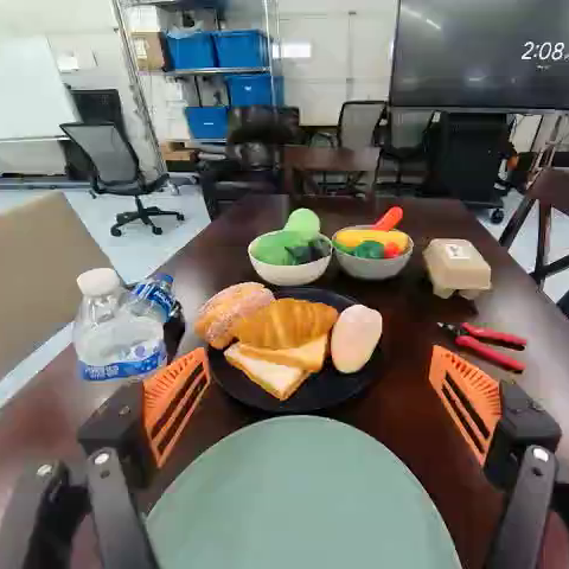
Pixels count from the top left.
For a two-finger grasp, how wide is the bun in centimetres? Tell me briefly. Answer: That'd be about 6cm.
distance the black plate and the croissant
Answer in centimetres. Tell me briefly. Answer: roughly 11cm
how long is the bun
Answer in centimetres. Tell me briefly. Answer: 10cm end to end.
